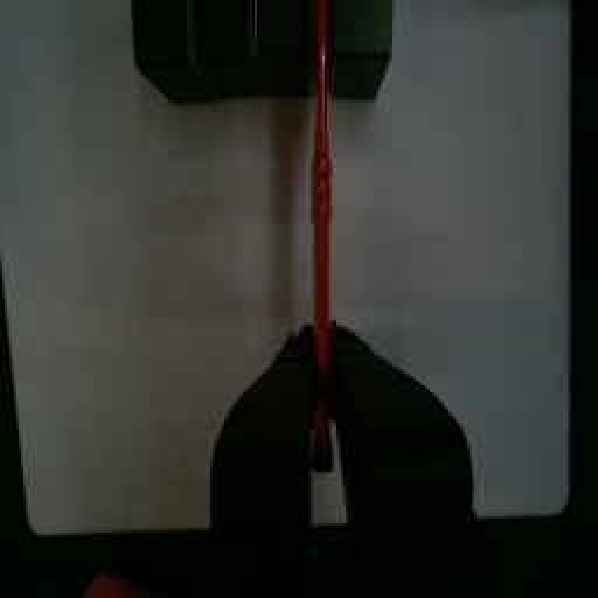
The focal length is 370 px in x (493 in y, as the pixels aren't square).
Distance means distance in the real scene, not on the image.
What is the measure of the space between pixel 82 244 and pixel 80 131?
0.040m

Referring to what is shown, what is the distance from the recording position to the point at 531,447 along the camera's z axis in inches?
6.90

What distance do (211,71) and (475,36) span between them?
11.9 centimetres

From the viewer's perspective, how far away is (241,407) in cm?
8.6

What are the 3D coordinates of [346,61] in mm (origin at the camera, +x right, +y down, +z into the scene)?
(17, -66, 134)

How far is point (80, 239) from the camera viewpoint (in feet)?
0.578

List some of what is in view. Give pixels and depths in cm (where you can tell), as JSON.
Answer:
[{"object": "white board", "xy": [141, 283], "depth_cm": 17.6}, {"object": "red knife", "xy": [316, 213]}]

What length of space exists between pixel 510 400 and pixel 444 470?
0.126 metres

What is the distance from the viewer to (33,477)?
184 mm

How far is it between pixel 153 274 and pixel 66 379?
6.0 cm

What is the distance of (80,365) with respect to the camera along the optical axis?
18.0cm

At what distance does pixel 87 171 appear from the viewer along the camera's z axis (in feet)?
0.572

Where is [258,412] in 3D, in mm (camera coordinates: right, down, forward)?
(-10, 19, 84)

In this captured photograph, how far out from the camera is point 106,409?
7.10 inches

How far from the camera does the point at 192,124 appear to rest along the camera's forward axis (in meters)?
0.171
